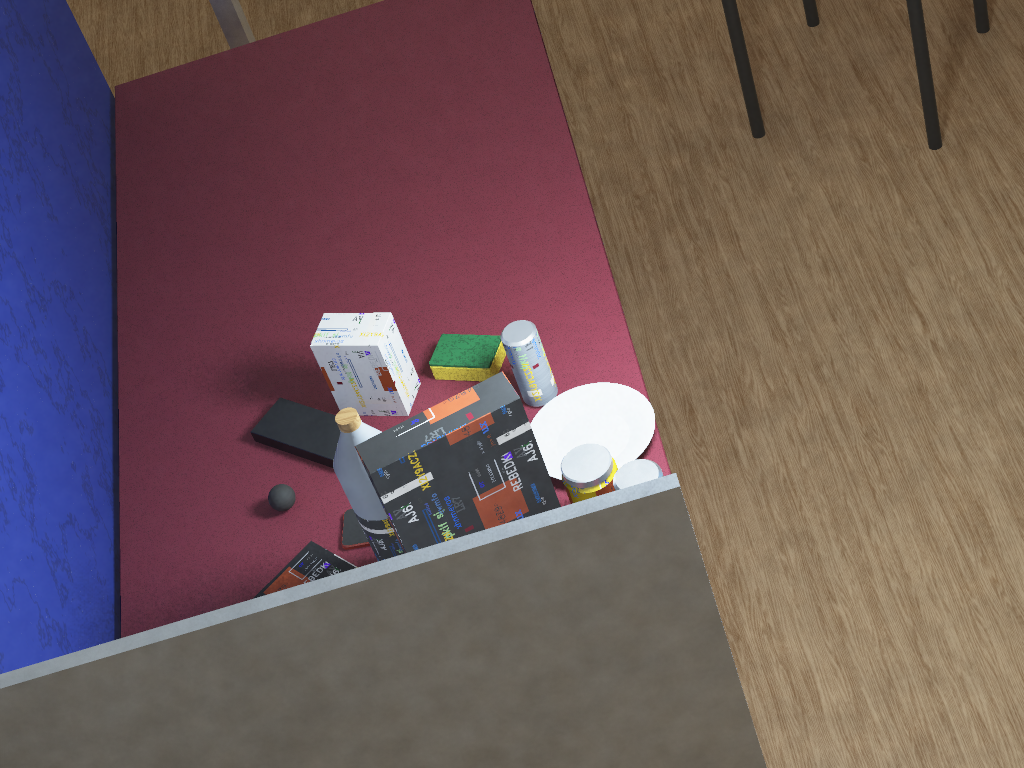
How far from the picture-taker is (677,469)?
364.7 centimetres

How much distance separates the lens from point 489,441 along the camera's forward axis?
254.9 centimetres

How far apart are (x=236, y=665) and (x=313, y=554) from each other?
67.5 centimetres

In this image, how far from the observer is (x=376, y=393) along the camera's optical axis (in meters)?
2.979

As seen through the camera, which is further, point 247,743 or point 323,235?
point 323,235

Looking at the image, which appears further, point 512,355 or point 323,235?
point 323,235

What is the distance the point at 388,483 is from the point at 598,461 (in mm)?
312

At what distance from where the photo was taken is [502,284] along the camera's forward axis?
3153 mm

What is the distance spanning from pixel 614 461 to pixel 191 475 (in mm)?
707

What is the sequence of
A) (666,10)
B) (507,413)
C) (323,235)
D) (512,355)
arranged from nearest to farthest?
(507,413), (512,355), (323,235), (666,10)

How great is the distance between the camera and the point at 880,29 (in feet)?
14.399

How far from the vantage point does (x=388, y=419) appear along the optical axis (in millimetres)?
3007

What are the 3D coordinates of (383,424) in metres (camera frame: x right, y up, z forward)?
(-0.191, -0.060, 3.003)

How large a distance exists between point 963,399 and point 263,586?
4.586 ft

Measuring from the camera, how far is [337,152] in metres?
3.512

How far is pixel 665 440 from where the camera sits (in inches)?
145.85

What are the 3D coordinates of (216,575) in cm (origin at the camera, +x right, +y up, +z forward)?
(-42.2, -27.3, 287.6)
